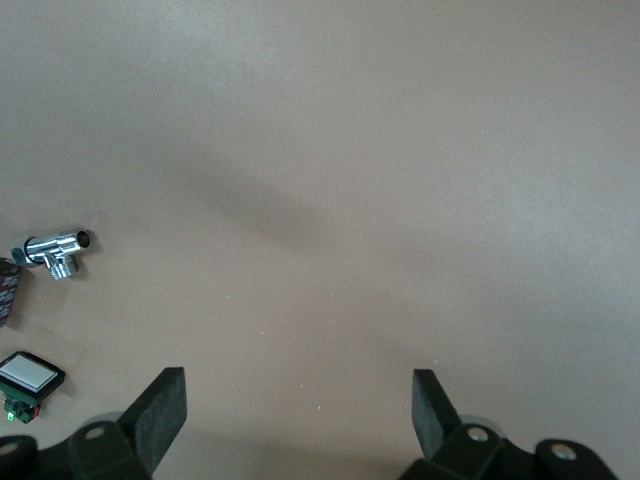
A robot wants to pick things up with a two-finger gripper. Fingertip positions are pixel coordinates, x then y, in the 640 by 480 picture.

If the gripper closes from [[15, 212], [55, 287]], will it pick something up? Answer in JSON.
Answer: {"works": true}

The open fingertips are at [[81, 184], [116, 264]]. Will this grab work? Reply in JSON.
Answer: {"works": false, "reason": "misses"}

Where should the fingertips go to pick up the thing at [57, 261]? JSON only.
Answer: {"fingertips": [[50, 220], [71, 286]]}

